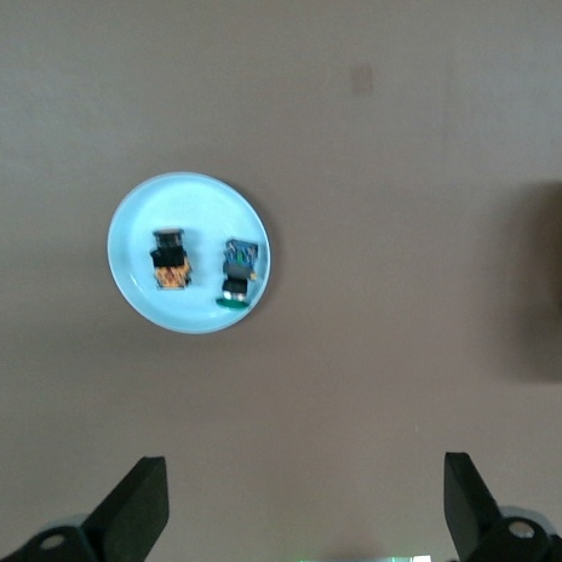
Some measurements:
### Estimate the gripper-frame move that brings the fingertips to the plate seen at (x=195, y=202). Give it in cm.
left by 15.4 cm; up by 12.5 cm; forward by 38.6 cm

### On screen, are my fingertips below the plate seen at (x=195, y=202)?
yes

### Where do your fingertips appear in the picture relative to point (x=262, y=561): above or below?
above

